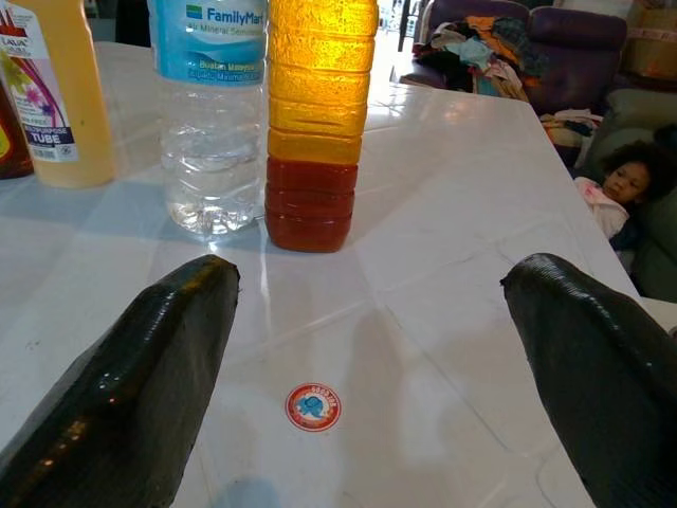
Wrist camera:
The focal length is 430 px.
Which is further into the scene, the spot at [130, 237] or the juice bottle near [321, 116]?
the spot at [130, 237]
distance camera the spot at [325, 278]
about 25.6 centimetres
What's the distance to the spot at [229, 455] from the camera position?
about 15.8 centimetres
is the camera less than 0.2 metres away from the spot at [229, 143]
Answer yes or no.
no
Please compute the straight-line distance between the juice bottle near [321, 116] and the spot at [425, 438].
about 16.2 centimetres
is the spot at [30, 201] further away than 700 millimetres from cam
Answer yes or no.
no
